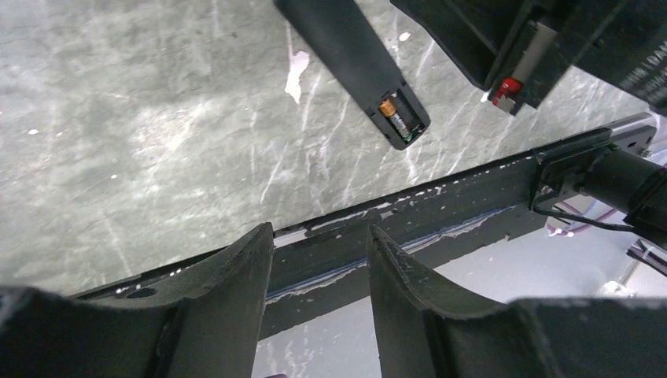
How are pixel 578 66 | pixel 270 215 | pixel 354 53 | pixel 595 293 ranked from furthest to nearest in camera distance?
1. pixel 595 293
2. pixel 270 215
3. pixel 354 53
4. pixel 578 66

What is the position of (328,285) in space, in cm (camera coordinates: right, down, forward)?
(-0.4, 9.3, 33.6)

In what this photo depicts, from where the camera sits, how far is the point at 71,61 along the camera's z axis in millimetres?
174

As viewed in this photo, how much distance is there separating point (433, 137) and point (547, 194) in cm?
20.1

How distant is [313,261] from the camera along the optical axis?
31.7 centimetres

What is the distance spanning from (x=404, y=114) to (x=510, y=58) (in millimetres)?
131

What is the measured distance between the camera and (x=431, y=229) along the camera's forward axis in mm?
363

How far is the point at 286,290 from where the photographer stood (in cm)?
31.7

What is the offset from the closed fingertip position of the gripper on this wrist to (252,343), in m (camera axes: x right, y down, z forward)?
(-0.020, 0.032, -0.040)

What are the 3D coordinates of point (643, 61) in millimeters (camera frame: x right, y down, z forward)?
(101, -42, 109)

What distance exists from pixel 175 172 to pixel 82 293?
0.117 meters

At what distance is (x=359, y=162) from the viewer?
281mm

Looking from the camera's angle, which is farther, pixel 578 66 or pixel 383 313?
pixel 578 66

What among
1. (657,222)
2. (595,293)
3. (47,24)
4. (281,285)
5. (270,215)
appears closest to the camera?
(47,24)

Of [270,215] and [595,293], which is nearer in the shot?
[270,215]

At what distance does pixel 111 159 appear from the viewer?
0.204m

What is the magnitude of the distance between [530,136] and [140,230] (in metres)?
0.371

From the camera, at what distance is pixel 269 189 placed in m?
0.260

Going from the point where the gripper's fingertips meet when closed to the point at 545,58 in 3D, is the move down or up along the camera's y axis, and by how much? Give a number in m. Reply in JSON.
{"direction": "up", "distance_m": 0.066}

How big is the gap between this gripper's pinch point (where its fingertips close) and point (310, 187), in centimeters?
12.7

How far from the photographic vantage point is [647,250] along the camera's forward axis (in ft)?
2.065

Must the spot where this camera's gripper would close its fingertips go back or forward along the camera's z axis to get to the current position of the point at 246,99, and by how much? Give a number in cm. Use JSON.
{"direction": "forward", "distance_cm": 7.0}

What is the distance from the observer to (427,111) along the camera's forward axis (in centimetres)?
28.1

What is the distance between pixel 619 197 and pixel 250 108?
41.2 cm

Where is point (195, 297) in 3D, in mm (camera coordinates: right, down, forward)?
(-29, 22, 70)

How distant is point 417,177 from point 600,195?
254mm
